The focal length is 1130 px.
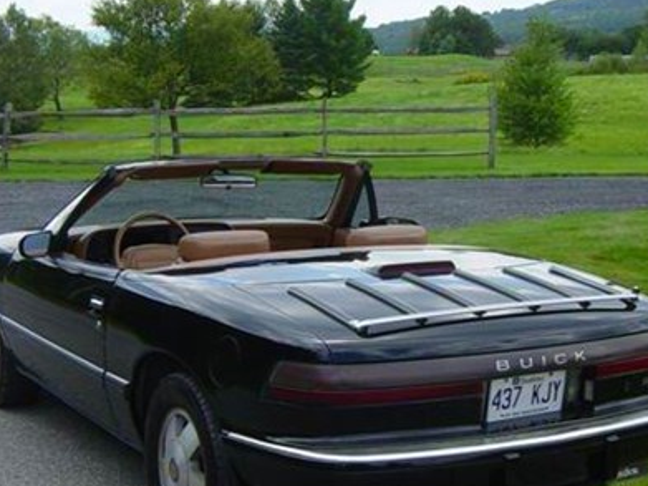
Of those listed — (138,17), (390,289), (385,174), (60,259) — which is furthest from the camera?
(138,17)

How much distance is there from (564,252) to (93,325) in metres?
6.72

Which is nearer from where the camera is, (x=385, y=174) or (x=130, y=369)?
(x=130, y=369)

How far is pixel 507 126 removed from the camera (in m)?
31.6

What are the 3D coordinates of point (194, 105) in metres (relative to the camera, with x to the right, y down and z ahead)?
(-5.65, -6.04, 50.63)

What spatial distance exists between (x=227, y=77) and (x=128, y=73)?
5.16 meters

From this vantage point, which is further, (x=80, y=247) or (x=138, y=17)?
(x=138, y=17)

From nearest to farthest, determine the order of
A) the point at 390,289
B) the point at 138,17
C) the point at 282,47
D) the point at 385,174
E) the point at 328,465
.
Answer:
the point at 328,465, the point at 390,289, the point at 385,174, the point at 138,17, the point at 282,47

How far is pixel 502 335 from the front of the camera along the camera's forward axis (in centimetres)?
365

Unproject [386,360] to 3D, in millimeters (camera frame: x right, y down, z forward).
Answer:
(196, 367, 3500)

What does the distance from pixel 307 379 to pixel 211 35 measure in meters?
42.2

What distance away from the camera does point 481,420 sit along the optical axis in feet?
11.7

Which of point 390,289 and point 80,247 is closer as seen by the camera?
point 390,289

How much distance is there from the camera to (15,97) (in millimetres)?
66563

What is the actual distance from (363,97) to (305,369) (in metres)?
69.6

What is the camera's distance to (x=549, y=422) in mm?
3706

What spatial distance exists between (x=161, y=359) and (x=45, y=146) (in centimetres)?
5341

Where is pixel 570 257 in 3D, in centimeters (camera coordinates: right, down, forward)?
(230, 14, 1036)

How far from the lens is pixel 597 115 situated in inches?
2141

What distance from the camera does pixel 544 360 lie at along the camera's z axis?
366 centimetres

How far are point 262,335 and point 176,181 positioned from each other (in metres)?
1.91

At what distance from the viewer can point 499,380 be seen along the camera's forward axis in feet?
11.8

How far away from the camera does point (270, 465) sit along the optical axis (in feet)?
11.6
